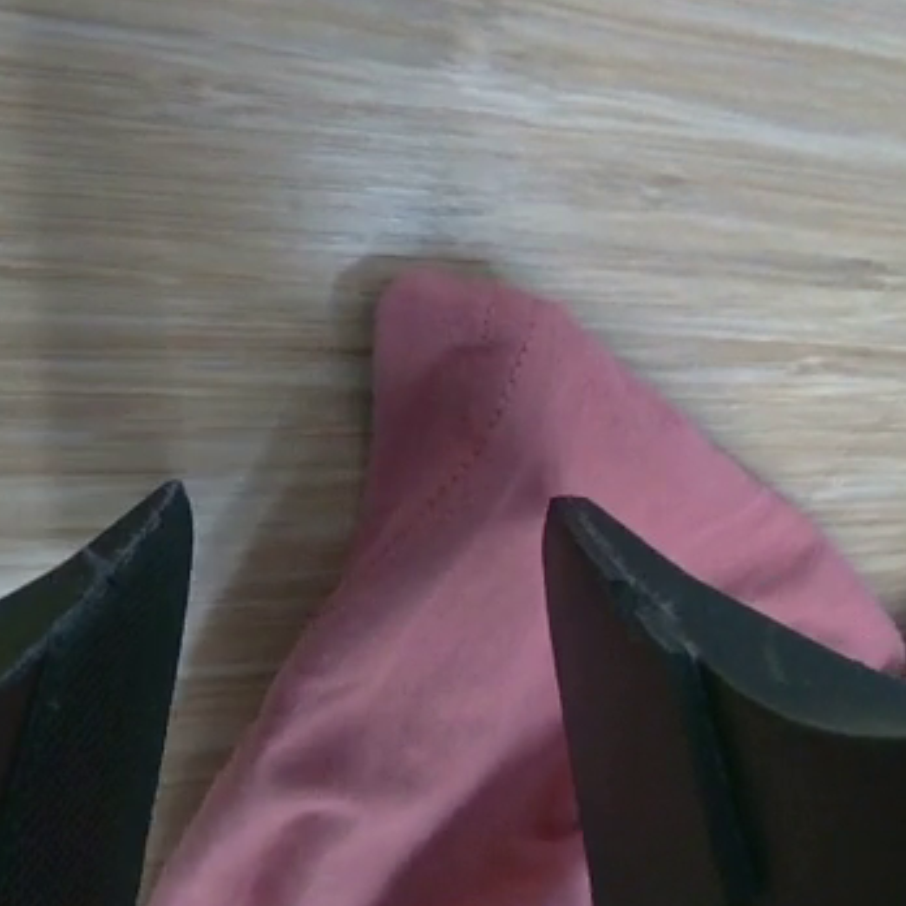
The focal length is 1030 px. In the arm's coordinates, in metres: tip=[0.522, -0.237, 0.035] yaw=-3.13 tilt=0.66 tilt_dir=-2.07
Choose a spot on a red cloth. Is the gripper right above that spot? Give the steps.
Red cloth: pixel (381, 847)
Spot straight below the gripper: (342, 466)
Offset right in the picture ≈ 0.002 m
Offset up in the picture ≈ -0.068 m
Picture right, in the arm's axes = (cos(yaw), sin(yaw)) = (cos(-3.13), sin(-3.13)) = (-1.000, -0.012)
Picture up, in the arm's axes = (-sin(yaw), cos(yaw)) = (0.012, -1.000)
Move = offset right × picture right + offset up × picture up = 0.002 × (-1.000, -0.012) + (-0.068) × (0.012, -1.000) = (-0.003, 0.068) m
Goal = tip + move = (0.522, -0.237) + (-0.003, 0.068) = (0.519, -0.169) m
Length of the move = √((-0.003)² + 0.068²) = 0.068 m
Lined up (within 0.02 m)? 0.068 ≥ 0.02, so no
